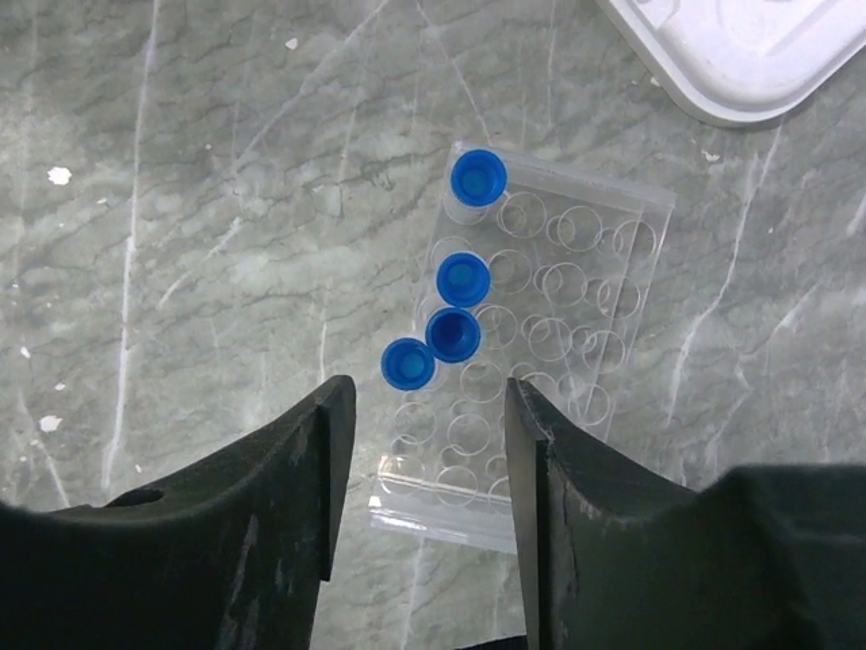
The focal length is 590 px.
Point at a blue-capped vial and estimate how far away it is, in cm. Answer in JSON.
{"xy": [452, 335], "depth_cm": 14.2}
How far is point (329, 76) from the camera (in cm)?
21.2
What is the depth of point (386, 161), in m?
0.218
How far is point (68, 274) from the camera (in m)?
0.219
